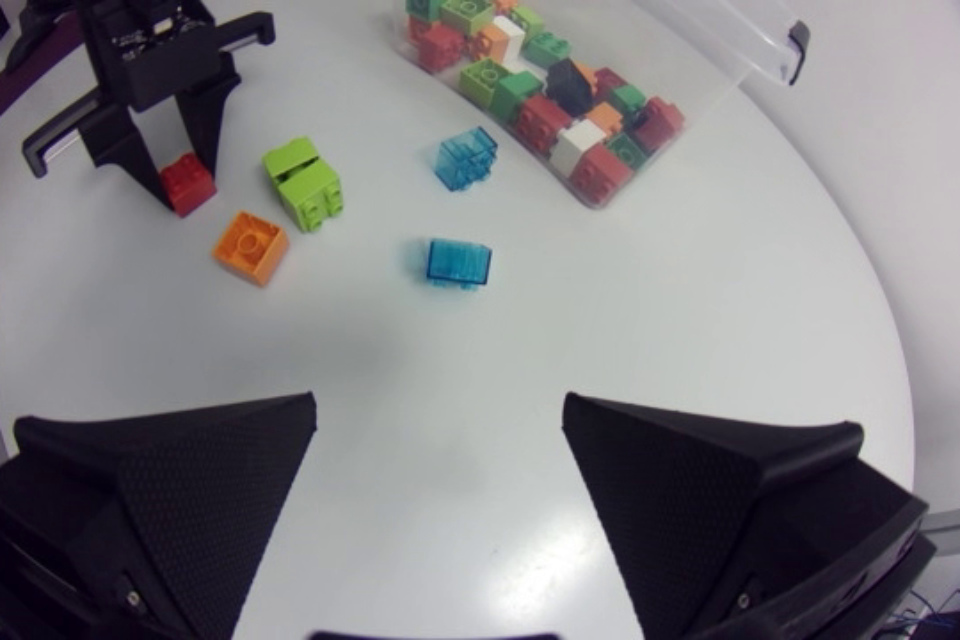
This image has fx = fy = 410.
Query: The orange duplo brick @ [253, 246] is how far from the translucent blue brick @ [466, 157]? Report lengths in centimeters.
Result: Straight line: 13.7 centimeters.
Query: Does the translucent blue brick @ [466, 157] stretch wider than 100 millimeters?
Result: no
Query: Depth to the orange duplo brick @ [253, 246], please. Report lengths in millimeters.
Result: Looks like 217 millimeters.
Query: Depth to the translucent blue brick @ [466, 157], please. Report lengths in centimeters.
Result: About 23.1 centimeters.
